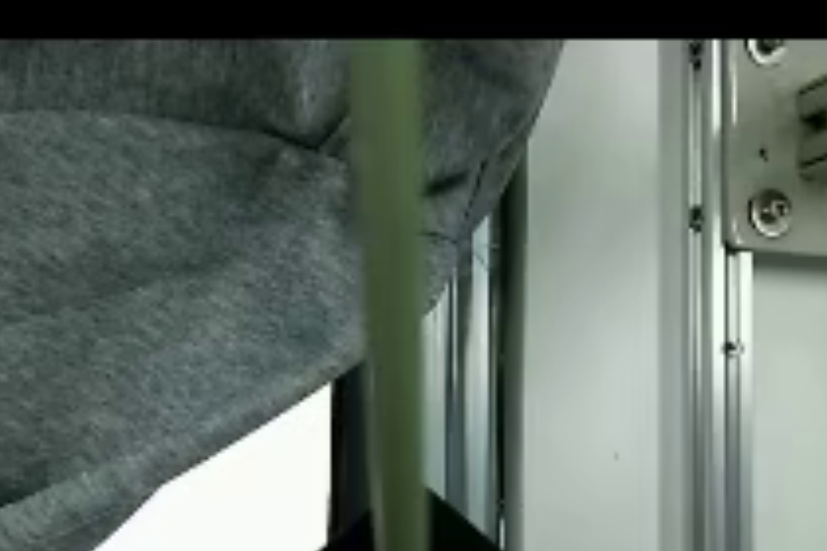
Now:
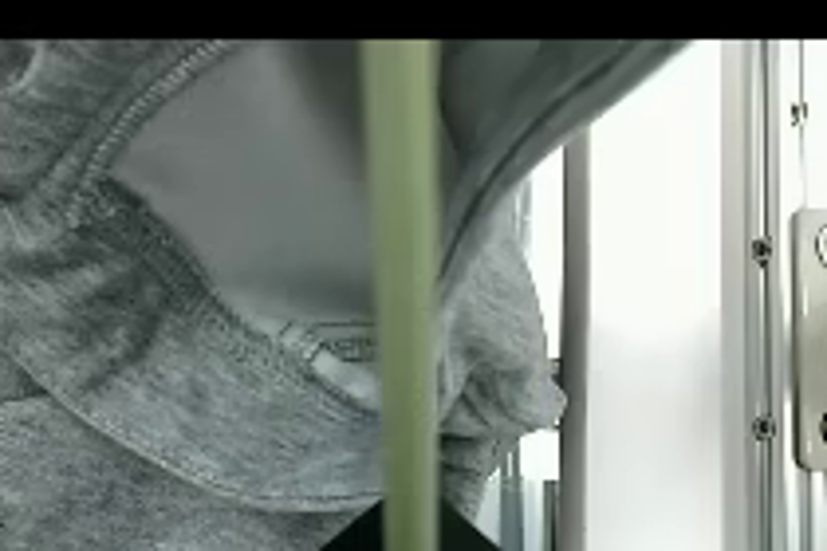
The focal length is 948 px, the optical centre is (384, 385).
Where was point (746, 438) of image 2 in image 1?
[682, 229]
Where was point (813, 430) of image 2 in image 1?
[739, 214]
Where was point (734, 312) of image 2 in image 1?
[668, 110]
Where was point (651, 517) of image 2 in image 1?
[587, 293]
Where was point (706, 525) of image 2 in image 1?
[640, 302]
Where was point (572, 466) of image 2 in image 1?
[511, 244]
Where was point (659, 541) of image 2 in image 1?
[594, 314]
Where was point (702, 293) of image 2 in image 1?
[637, 91]
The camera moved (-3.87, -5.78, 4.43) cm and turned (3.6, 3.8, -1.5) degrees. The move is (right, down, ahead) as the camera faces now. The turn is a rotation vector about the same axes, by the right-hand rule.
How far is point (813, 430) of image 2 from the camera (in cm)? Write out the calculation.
Same point in image 1: (739, 214)
Lens distortion: small
With the camera's turn undone = (739, 214) rotated by (-3.6, -3.8, 1.5) degrees = (670, 286)
Shift in y = 286 - 430 = -144 px
Pixels from centre = 286 - 385 = -99 px
Depth = (focal length * move down - pixels from centre * move ahead) / shift = (948 * (-5.78) - (-99) * 4.43) / (-144) = (-5479.44 - (-438.57)) / (-144) = -5040.87 / (-144) = 35.0 cm
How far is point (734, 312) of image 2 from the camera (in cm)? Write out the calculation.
Same point in image 1: (668, 110)
Lens distortion: small
With the camera's turn undone = (668, 110) rotated by (-3.6, -3.8, 1.5) degrees = (603, 184)
Shift in x = 603 - 734 = -131 px
Pixels from centre = 603 - 384 = 219 px
Depth = (focal length * move right - pixels from centre * move ahead) / shift = (948 * (-3.87) - 219 * 4.43) / (-131) = (-3668.76 - 970.17) / (-131) = -4638.93 / (-131) = 35.4 cm
